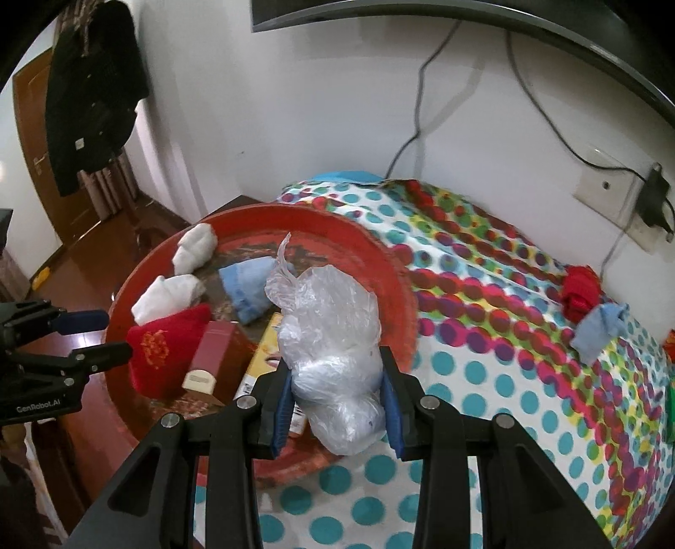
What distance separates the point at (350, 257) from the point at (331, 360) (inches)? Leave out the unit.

8.9

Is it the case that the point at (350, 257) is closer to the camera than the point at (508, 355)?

no

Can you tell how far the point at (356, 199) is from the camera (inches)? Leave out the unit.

14.0

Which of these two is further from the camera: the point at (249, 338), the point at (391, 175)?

point at (391, 175)

